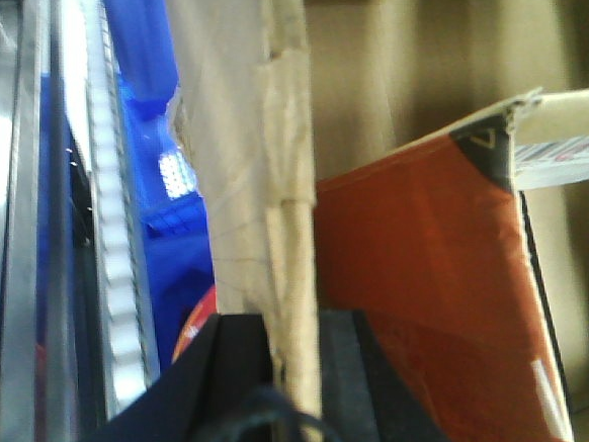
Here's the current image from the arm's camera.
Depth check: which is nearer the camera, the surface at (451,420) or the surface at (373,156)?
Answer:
The surface at (451,420)
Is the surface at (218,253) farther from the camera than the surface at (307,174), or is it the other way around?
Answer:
The surface at (218,253)
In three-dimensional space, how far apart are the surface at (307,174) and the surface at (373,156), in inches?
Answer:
8.9 in
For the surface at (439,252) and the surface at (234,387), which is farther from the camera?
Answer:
The surface at (439,252)
